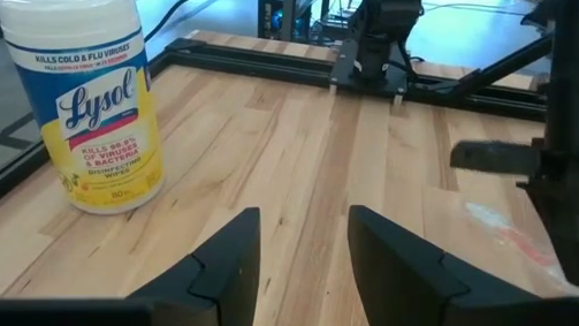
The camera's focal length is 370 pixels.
Assess if the spot at pixel <564, 103> is at a larger distance from the camera than the spot at pixel <80, 122>.
Answer: nope
Straight-line distance, the spot at pixel <54, 224> to the spot at pixel <464, 240>? (in cm) Leave out the unit.
Answer: 41.9
Is the spot at pixel <92, 152> further away from the camera than the spot at pixel <196, 287>?
Answer: yep
Distance of the spot at pixel <90, 228> from camera < 20 centimeters?
Answer: nope
What's the distance between the spot at pixel <90, 228> and the spot at pixel <564, 103>? (in cm) Leave out the unit.
Answer: 41.8
Please tell me the depth of the spot at pixel <464, 240> as seen from the camera. (in cm) Leave out the unit.
Answer: 38.9
How much distance lies between the spot at pixel <92, 152> and the spot at pixel <80, 122>, point to point? (in cm) Leave out the unit.
Answer: 3.2
What's the depth to the spot at pixel <54, 224>? (in cm) Leave out the unit.
Answer: 36.8
